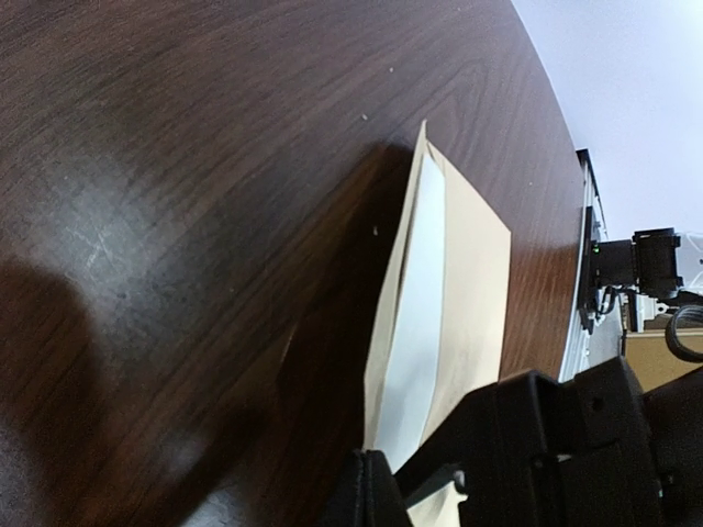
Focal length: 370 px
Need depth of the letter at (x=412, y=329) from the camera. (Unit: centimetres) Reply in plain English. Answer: Somewhere near 15.8 centimeters.
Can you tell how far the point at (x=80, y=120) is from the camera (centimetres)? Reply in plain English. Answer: About 7.1 centimeters.
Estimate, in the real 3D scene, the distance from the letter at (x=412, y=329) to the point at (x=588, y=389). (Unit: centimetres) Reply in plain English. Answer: roughly 9.4 centimeters
